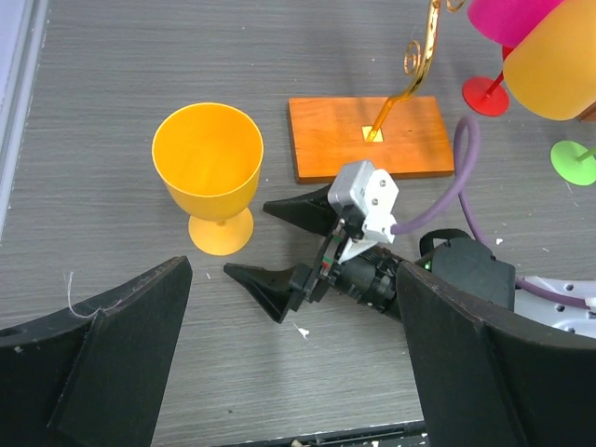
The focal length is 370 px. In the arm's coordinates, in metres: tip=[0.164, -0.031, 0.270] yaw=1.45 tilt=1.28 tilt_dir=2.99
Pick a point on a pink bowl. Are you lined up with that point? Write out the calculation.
Pink bowl: at (506, 20)
Where the gripper would land if lowered straight down: (267, 335)
Error right in the picture ≈ 0.206 m
Error up in the picture ≈ 0.267 m
Picture right, in the arm's axes = (cos(yaw), sin(yaw)) = (cos(1.45), sin(1.45)) = (0.121, 0.993)
Picture up, in the arm's axes = (-sin(yaw), cos(yaw)) = (-0.993, 0.121)
Move = error right × picture right + error up × picture up = 0.206 × (0.121, 0.993) + 0.267 × (-0.993, 0.121) = (-0.240, 0.237) m
New position = tip + move = (0.164, -0.031) + (-0.240, 0.237) = (-0.076, 0.206) m
Length of the move = √((-0.240)² + 0.237²) = 0.337 m
Lined up (within 0.02 m)? 0.337 ≥ 0.02, so no
